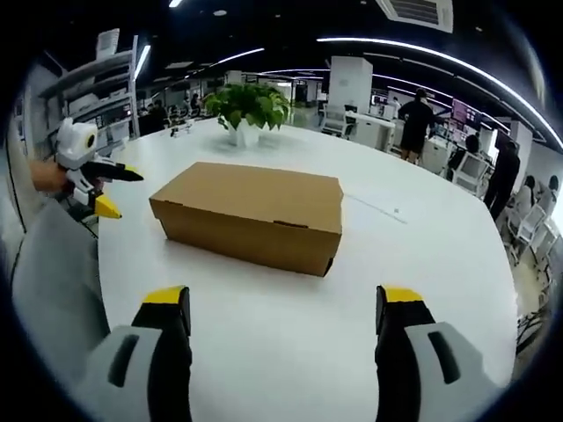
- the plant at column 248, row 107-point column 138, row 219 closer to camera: Point column 138, row 219
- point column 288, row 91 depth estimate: 5.40 meters
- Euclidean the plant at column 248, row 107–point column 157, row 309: 0.74 meters
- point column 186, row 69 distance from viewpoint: 4.47 meters
